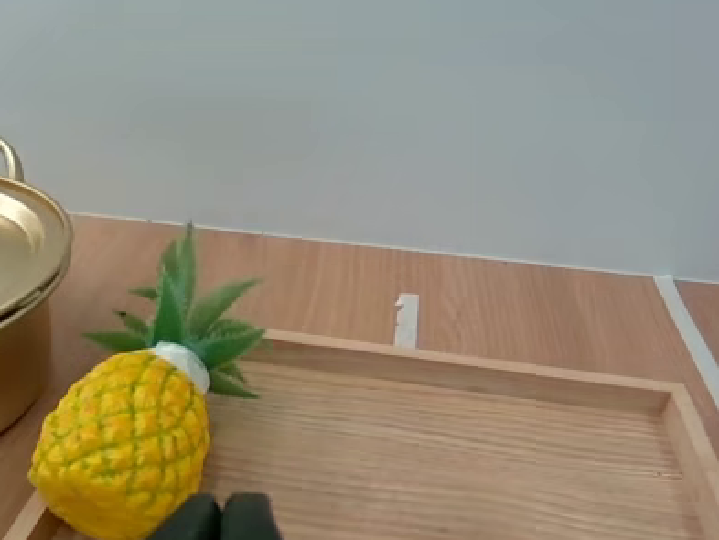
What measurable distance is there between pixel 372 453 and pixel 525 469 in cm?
6.6

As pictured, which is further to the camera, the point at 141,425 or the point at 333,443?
the point at 333,443

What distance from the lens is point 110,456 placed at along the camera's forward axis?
21.5 cm

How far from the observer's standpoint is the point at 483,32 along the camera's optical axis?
1.370 feet

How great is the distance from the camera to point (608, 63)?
1.376 ft

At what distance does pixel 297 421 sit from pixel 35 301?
123 millimetres

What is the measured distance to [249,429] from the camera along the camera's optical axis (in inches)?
12.11

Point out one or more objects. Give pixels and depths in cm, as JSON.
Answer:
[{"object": "pineapple", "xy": [128, 445], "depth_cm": 21.9}]

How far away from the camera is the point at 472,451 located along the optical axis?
12.15 inches

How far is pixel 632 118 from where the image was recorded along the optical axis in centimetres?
43.4

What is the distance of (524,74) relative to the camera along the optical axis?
427 millimetres

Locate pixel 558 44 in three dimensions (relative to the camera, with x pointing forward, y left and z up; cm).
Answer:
(41.7, -11.1, 12.5)

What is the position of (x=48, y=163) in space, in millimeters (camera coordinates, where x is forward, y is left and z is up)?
(485, 217, 74)

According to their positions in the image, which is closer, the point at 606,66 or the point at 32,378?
the point at 32,378

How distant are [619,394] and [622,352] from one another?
0.07 metres

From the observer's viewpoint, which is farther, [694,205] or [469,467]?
[694,205]

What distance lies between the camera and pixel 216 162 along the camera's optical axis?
0.47 metres

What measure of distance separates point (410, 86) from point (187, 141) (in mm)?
148
